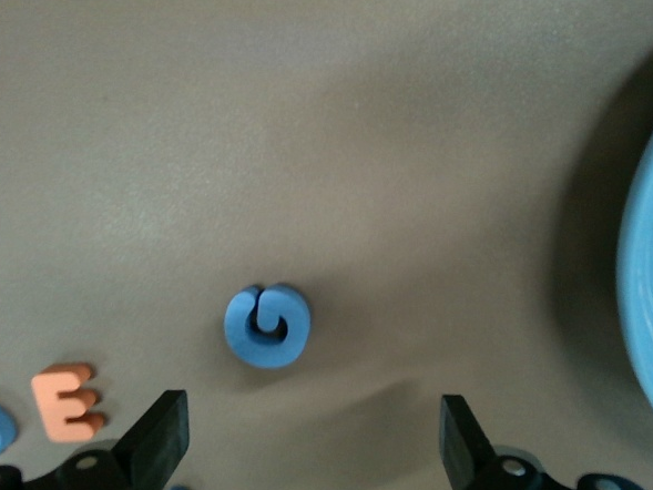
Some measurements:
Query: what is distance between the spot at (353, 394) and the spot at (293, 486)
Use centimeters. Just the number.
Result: 5.4
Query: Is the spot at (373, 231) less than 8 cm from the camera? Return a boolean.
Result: false
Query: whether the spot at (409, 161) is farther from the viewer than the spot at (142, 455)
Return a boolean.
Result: true
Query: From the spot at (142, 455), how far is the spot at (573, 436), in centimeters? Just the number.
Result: 16.3
